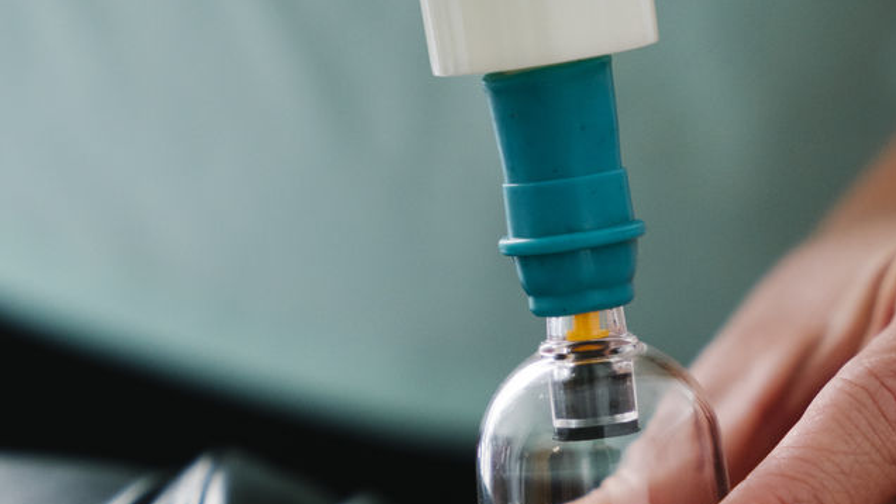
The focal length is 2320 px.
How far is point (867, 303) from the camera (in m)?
0.51
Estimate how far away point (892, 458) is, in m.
0.43
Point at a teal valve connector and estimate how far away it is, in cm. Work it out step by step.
Position in the image: (565, 187)
Edge pixels: (547, 66), (583, 313)
Size in pixels = √((583 − 547)² + (313 − 66)²) = 250 px
Physical size ≈ 4.2 cm
Distance = focal length × physical size / size in pixels = 2320 × 4.2 / 250 = 39.0 cm
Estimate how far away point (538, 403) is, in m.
0.44
